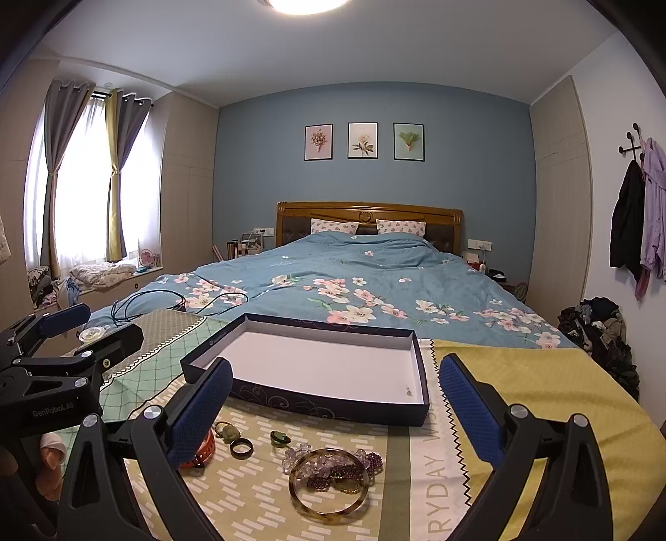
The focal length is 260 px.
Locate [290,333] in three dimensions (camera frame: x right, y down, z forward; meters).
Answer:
(-0.076, 0.079, 0.433)

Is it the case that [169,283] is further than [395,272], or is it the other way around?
[395,272]

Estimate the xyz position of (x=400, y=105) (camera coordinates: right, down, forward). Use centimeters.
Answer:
(65.9, -183.2, 202.2)

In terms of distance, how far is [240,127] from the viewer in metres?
2.46

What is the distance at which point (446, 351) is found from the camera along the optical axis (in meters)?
0.38

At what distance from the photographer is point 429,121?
200.1 cm

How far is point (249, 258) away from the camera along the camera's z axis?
5.148ft

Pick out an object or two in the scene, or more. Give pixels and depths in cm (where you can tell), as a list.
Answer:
- shallow dark box (291,402): 25.0 cm
- amber bangle (329,485)

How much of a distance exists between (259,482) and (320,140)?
2722 mm

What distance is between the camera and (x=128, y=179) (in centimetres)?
178.7

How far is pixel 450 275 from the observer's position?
1.36m

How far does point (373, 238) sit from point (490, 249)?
4.005 feet

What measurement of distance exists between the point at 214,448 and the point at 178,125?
2982 millimetres

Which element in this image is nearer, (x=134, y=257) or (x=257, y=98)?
(x=134, y=257)

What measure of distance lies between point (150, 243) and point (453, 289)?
8.883ft

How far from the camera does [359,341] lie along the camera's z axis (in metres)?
0.41

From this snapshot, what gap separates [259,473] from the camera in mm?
171

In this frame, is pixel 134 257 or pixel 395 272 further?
pixel 134 257
